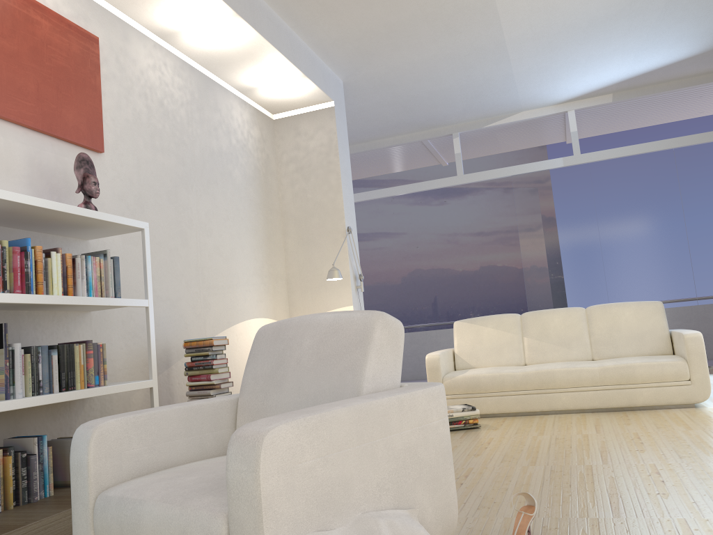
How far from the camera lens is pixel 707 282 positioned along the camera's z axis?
7.48 metres

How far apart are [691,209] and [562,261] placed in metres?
1.63

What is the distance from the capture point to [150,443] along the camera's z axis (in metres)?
2.06

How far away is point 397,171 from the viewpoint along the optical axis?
1044 centimetres

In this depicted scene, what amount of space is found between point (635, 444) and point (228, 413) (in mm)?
2492

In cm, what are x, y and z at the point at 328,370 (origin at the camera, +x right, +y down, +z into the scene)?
(-9, 35, 208)

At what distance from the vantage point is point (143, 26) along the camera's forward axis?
4.67 m

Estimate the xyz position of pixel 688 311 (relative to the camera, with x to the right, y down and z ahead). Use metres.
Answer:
(4.06, 0.53, 7.53)

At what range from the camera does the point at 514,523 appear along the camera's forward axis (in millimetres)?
2178

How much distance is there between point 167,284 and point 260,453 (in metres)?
3.35

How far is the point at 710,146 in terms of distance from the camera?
7.59m

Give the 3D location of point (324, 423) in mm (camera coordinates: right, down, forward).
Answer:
(-82, 403, 1591)

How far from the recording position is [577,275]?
26.2 feet

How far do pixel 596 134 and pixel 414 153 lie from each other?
278cm

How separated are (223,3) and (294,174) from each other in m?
2.30

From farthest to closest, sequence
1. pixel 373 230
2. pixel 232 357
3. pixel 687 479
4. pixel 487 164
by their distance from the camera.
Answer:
pixel 487 164 → pixel 373 230 → pixel 232 357 → pixel 687 479

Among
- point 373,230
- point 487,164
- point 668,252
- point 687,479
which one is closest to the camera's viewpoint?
point 687,479

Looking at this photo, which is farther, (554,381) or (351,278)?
(351,278)

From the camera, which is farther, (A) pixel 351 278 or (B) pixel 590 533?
(A) pixel 351 278

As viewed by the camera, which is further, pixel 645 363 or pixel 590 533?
pixel 645 363

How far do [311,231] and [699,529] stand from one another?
188 inches

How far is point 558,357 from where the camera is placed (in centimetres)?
550

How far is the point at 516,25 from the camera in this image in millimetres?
5919
